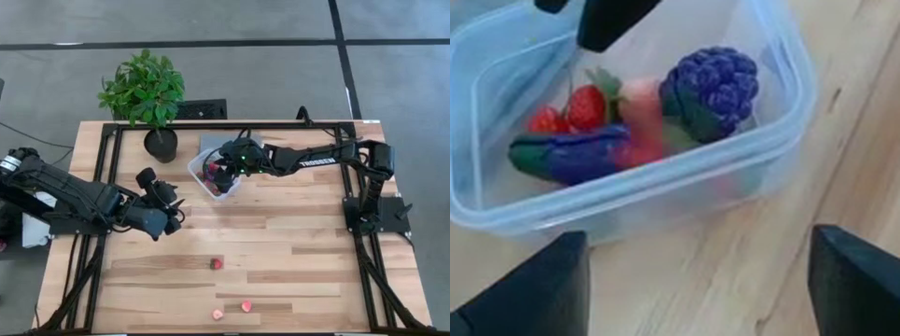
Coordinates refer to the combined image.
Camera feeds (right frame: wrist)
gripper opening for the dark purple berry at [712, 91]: 4 centimeters
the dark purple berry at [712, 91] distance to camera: 32 centimeters
